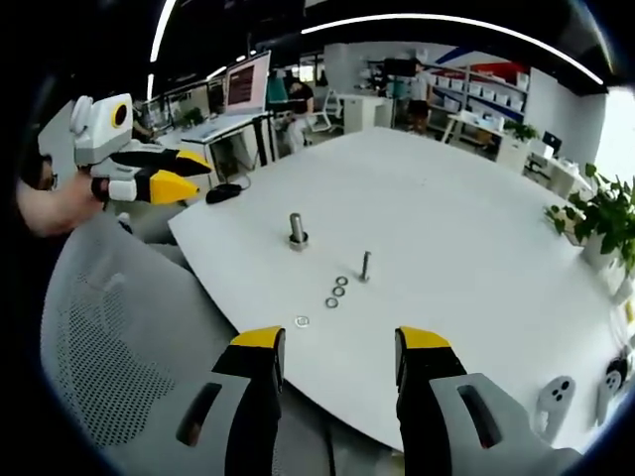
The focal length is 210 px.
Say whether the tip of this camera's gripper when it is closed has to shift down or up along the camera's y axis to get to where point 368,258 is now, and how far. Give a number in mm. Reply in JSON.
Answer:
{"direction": "up", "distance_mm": 25}

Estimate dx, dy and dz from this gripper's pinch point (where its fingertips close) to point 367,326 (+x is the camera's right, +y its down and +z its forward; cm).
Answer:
(3.6, 6.6, 13.4)

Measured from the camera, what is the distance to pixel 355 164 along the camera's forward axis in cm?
66.8

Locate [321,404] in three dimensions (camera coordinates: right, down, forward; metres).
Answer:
(-0.012, 0.193, 0.184)

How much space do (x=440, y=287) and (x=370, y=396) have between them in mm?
200

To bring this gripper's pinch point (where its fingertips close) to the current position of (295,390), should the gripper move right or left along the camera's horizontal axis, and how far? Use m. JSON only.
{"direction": "left", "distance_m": 0.057}

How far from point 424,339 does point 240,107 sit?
3.097 feet

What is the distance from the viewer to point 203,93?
3.931 m

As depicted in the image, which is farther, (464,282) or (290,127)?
(290,127)

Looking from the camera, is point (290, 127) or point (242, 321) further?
point (290, 127)

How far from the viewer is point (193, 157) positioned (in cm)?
18.7

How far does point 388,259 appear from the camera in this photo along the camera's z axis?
35.2 centimetres

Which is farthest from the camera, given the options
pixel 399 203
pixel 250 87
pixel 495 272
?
pixel 250 87

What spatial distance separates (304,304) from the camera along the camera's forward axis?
290 mm

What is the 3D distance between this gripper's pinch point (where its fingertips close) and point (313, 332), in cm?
15.4

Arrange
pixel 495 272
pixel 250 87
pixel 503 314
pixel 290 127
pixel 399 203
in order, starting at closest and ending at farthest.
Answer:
pixel 503 314, pixel 495 272, pixel 399 203, pixel 250 87, pixel 290 127

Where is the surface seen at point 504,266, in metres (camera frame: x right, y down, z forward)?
(0.350, 0.061, 0.318)

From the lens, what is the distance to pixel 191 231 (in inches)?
16.73

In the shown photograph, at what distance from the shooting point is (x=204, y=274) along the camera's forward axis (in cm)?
33.0

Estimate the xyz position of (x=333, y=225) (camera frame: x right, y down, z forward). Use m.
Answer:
(0.002, -0.022, 0.426)

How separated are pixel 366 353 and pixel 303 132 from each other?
2542mm

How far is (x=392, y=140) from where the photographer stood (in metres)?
0.914

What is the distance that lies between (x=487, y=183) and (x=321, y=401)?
2.642 ft

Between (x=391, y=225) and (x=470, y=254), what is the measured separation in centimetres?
17.8

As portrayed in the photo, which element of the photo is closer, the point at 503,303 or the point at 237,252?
the point at 503,303

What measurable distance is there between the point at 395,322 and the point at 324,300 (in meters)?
0.106

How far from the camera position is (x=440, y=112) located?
13.758ft
